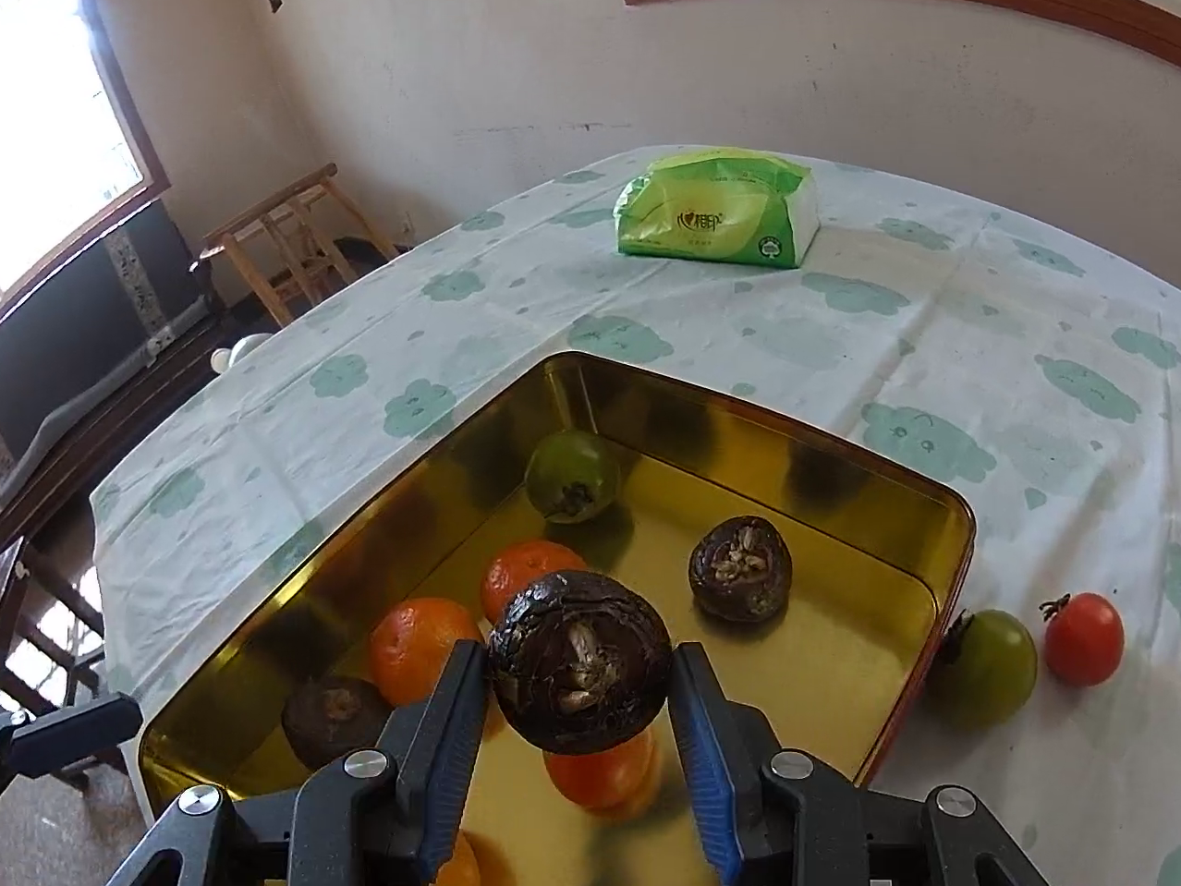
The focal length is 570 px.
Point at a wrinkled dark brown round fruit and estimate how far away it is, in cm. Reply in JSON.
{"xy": [579, 648], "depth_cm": 10.4}
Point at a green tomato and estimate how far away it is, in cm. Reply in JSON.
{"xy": [980, 681], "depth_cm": 12.1}
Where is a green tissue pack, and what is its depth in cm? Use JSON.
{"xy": [718, 205], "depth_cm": 32.9}
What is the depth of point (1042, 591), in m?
0.16
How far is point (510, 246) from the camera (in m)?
0.46
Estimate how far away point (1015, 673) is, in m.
0.12
